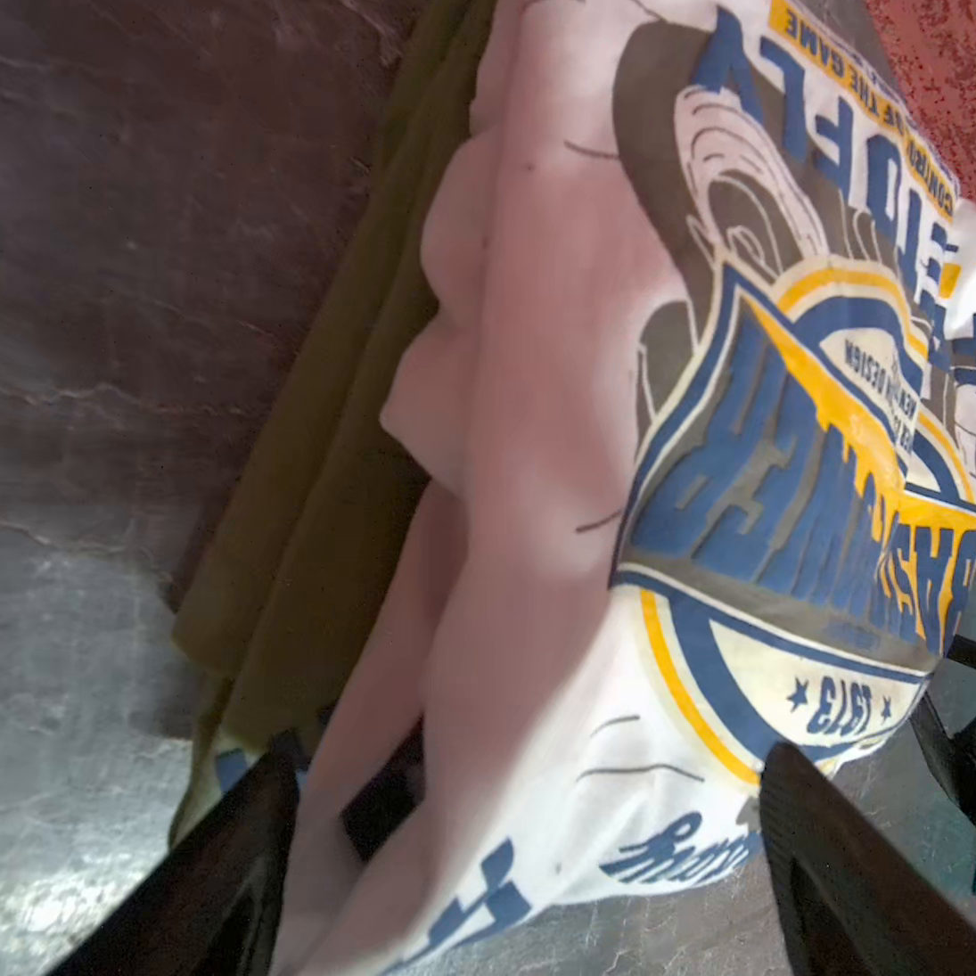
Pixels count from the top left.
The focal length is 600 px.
Input: The white cloth near (698, 405) is the target. How far do I shift sideways and vertically to align, in m? No need to be exact. Answer in a sentence.
Output: Depth aside, aligning with the white cloth near (698, 405) needs a move of 0.03 m right and 0.04 m up.
Input: How far must the end effector move forward until its tips are level with the white cloth near (698, 405), in m? No need to be exact. Answer in a sentence.
Output: In the pointing direction, the distance still to close between the jaws and the white cloth near (698, 405) is 0.04 m.
